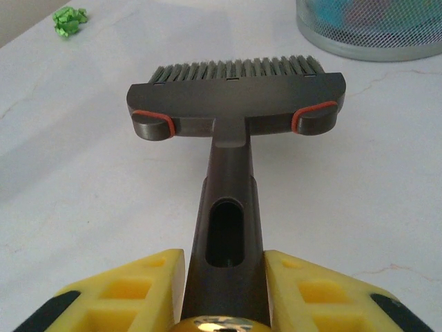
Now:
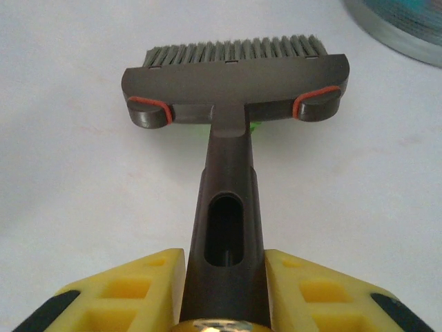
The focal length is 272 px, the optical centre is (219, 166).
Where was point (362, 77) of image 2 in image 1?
hidden
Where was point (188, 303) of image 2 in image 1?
on the gripper
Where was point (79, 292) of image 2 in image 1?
on the gripper
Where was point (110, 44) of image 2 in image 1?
[145, 61]
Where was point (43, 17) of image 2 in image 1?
[108, 49]
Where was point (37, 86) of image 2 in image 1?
[99, 85]
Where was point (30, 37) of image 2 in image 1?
[99, 60]
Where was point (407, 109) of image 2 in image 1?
hidden
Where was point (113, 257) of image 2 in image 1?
[129, 170]
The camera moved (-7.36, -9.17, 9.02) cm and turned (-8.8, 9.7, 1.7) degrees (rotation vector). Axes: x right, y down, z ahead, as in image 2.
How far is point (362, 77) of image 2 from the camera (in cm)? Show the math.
Same point in image 1: hidden, so can't triangulate
Depth ≈ 21.6 cm
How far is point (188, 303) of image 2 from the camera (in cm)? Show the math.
Same point in image 1: it moves with the camera, so can't triangulate
Depth ≈ 7.4 cm
